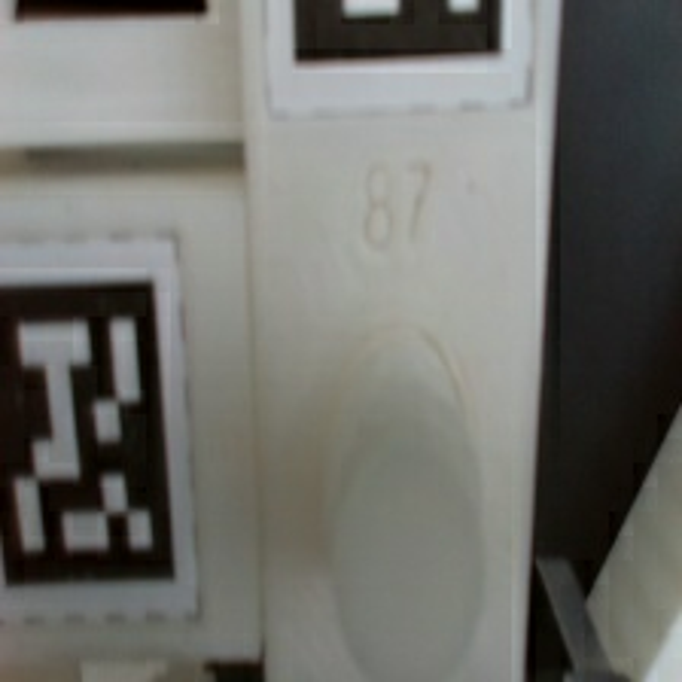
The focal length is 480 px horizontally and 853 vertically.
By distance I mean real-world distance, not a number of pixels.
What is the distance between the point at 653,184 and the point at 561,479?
0.188ft

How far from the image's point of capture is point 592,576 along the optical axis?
162mm

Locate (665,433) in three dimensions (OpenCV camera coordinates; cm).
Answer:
(10.2, 1.8, 15.3)

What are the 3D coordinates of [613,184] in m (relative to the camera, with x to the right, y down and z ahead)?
(0.079, -0.025, 0.142)

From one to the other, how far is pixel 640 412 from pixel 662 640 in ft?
0.128

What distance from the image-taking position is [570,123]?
0.140 meters

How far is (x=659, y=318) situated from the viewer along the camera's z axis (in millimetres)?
147

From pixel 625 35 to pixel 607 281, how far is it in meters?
0.040

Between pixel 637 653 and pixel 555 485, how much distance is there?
0.113 ft

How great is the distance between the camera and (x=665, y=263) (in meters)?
0.145

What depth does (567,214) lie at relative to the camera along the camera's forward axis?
0.473ft

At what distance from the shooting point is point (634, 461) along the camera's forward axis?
0.509 ft

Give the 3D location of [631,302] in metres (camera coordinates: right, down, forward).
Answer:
(0.087, -0.006, 0.147)

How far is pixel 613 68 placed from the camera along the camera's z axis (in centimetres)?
13.7

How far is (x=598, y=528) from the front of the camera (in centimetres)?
15.9

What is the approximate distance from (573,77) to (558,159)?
13 mm

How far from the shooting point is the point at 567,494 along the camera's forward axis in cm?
15.8

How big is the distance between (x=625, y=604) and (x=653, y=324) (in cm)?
4.9
